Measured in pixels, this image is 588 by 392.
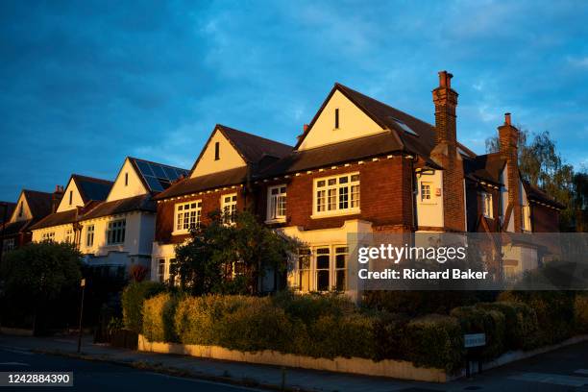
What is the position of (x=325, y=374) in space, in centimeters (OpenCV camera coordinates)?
(84, 481, 1493)

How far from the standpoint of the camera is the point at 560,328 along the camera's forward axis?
60.0 feet

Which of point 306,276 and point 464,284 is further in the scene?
point 306,276

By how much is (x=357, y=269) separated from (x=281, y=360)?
6543mm

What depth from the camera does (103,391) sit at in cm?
1162

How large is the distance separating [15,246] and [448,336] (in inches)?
1812

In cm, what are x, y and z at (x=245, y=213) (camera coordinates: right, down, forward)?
(-207, 76, 2358)

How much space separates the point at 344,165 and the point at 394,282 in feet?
21.4

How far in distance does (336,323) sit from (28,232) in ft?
134

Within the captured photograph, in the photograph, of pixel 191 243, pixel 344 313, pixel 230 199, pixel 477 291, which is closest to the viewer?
pixel 344 313

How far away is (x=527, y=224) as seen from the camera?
30.8 meters

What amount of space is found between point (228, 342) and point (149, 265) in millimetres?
19218

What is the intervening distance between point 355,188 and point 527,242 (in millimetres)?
10655

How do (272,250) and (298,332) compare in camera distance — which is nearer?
(298,332)

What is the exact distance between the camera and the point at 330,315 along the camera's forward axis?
15828 mm

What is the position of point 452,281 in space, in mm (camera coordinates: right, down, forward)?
(5197, 2828, 18203)

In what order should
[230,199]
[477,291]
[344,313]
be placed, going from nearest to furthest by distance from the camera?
1. [344,313]
2. [477,291]
3. [230,199]

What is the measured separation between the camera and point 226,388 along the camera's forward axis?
12805 millimetres

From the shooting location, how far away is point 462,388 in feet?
41.4

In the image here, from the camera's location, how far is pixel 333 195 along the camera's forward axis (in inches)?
981

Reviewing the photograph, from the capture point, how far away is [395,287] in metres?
19.3

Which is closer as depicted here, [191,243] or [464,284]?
[464,284]

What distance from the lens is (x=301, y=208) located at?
25.8 m
